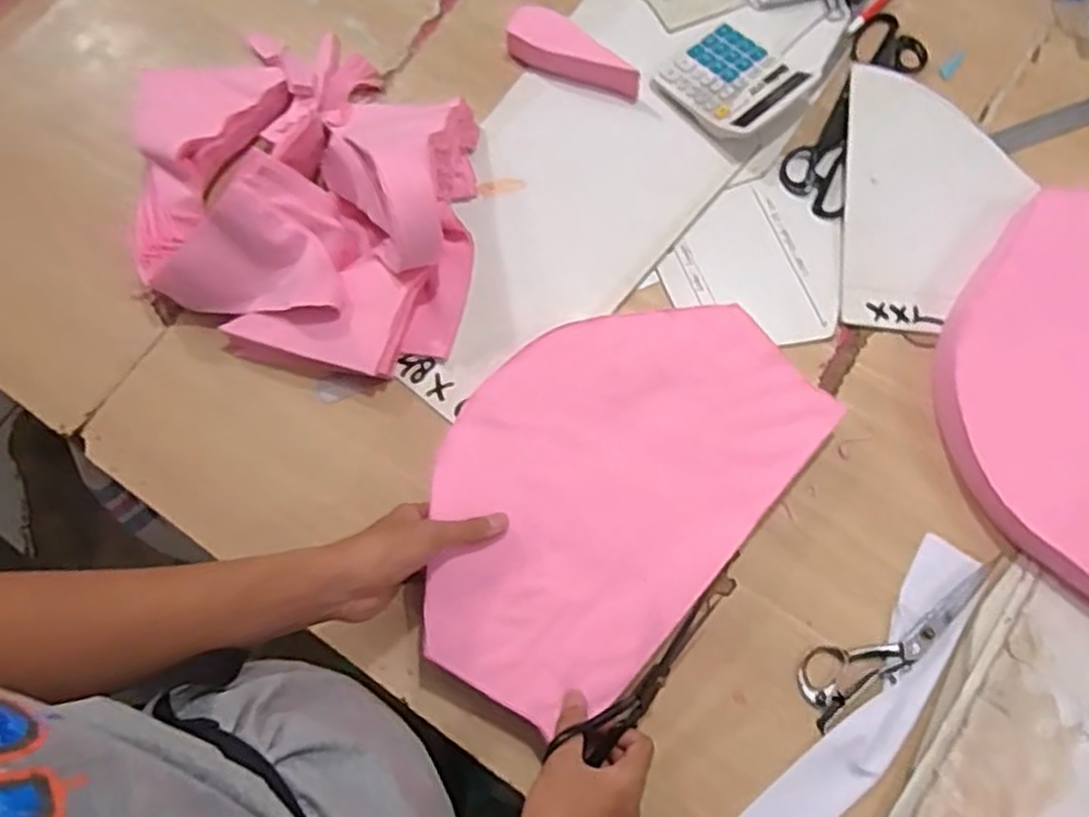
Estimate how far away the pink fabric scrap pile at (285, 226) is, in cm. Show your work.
Edges: (142, 195), (476, 195)
Actual span ≈ 33.5 cm
Span in the image = 476 - 142 = 334 px
Focal length ≈ 770 px
Depth = focal length * actual span / span in the image = 770 * 33.5 / 334 = 77.2 cm
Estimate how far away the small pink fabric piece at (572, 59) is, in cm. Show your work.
Edges: (506, 28), (640, 73)
Actual span ≈ 15.4 cm
Span in the image = sqrt((640 - 506)^2 + (73 - 28)^2) = 141 px
Depth = focal length * actual span / span in the image = 770 * 15.4 / 141 = 84.1 cm
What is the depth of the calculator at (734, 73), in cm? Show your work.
Edges: (691, 44), (778, 115)
Actual span ≈ 12.0 cm
Span in the image = sqrt((778 - 691)^2 + (115 - 44)^2) = 112 px
Depth = focal length * actual span / span in the image = 770 * 12.0 / 112 = 82.5 cm
